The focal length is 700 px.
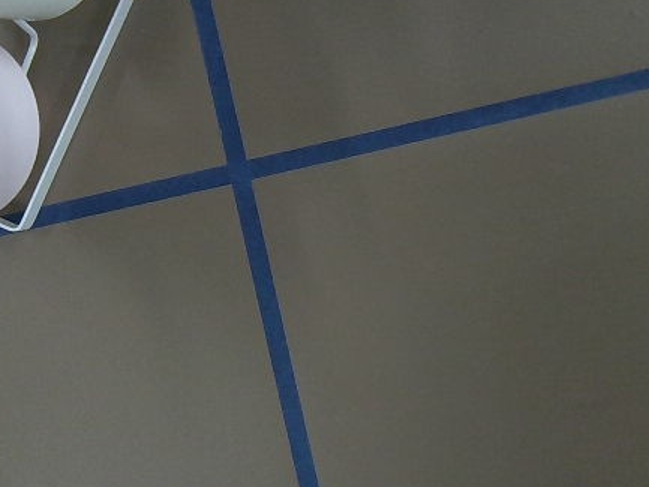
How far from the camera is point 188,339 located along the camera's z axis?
1.161ft

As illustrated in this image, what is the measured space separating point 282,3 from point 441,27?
0.262 feet

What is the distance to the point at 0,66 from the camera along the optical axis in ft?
0.80

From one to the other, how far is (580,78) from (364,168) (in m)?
0.12

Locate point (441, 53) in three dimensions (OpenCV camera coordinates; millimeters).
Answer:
(58, -95, 349)

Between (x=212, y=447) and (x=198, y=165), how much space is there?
0.14 metres

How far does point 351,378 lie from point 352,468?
0.05 meters

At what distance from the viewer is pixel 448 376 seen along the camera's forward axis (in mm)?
360

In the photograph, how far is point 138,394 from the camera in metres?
0.35

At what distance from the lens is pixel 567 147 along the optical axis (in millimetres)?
354

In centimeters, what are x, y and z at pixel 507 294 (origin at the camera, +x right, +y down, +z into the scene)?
(9.1, 2.5, 35.8)

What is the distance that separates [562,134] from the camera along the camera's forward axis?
1.160 feet

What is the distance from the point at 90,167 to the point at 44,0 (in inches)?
4.49

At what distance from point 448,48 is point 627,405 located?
200 millimetres

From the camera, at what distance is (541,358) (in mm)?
361

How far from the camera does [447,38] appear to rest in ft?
1.14

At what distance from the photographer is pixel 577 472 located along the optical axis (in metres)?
0.36

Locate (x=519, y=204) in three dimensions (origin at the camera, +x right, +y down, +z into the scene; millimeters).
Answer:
(97, -20, 355)
